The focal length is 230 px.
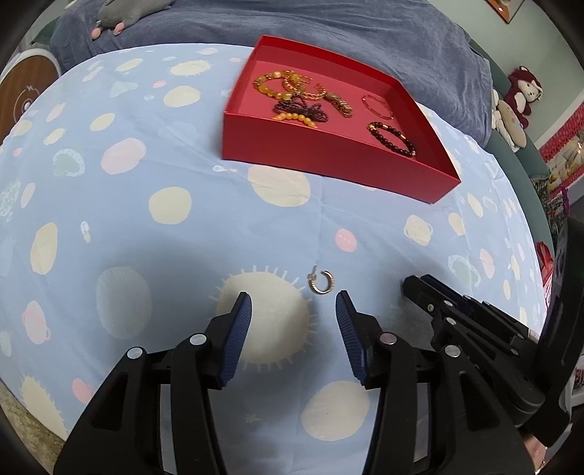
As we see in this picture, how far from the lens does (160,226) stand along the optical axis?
13.9 centimetres

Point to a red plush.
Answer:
(524,91)

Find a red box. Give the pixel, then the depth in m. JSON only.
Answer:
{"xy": [328, 160], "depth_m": 0.178}

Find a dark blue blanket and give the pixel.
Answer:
[328, 33]

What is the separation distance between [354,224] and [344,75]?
0.925 ft

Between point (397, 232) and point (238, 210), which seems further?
point (397, 232)

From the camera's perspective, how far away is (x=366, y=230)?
0.185 meters

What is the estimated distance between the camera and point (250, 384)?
114 mm

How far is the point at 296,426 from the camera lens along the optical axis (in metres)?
0.107

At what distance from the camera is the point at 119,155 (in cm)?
15.0

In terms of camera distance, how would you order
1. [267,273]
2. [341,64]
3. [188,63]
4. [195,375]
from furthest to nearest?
1. [341,64]
2. [188,63]
3. [267,273]
4. [195,375]

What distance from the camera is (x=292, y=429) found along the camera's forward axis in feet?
0.347

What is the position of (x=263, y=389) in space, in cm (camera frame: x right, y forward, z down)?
(-1.8, 11.5, 9.3)

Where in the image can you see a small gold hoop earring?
[321, 282]

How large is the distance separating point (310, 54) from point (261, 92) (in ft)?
0.430

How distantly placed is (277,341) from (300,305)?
0.094 feet

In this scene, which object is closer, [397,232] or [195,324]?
[195,324]

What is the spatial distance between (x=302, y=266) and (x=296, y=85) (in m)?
0.241

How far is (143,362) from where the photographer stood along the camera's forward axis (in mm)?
59

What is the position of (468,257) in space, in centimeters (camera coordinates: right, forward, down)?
(21.9, 21.6, 2.4)

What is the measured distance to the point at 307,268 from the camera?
157 mm
